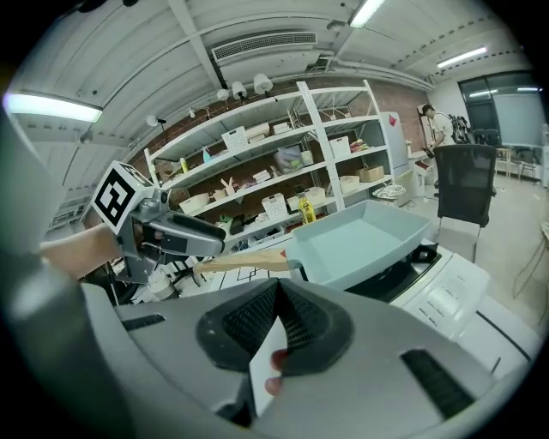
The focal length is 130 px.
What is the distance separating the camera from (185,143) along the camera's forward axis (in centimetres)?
126.8

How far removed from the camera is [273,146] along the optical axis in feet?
4.986

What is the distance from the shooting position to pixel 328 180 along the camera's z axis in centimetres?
200.1

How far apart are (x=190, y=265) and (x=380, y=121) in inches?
158.61

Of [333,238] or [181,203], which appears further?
[181,203]

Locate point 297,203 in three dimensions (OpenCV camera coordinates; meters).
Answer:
(0.218, -0.143, 1.455)

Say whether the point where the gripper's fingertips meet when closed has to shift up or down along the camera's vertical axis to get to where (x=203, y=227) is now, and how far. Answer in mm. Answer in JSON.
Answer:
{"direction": "up", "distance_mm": 34}

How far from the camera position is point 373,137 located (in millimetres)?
1532

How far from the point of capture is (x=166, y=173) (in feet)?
4.523

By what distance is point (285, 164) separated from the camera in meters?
1.284

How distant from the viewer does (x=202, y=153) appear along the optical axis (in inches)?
68.15

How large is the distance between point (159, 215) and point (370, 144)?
99.03 inches

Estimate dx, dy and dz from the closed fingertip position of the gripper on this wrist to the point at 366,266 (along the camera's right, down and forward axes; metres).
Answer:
(0.105, 0.003, 0.016)

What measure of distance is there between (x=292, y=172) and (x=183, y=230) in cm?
130.3

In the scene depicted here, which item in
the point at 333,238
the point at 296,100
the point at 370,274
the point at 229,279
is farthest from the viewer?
the point at 296,100

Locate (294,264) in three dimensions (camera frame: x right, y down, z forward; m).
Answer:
(0.024, 0.072, 0.184)

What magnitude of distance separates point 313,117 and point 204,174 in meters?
1.520

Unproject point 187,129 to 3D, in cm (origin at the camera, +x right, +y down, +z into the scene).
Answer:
(-148.6, -143.1, 162.7)

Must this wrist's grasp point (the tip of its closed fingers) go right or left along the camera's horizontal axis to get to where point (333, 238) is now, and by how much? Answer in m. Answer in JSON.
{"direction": "right", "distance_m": 0.121}

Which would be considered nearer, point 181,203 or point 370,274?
point 370,274

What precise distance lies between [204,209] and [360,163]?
2562 mm

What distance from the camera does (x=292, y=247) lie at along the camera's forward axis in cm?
21.4

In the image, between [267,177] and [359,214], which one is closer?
[359,214]

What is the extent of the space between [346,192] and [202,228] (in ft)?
5.238

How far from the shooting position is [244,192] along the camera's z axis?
1.375 m

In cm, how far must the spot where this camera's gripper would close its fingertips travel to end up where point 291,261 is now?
8.2

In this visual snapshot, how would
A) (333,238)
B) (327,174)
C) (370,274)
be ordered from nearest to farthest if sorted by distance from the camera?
(370,274) < (333,238) < (327,174)
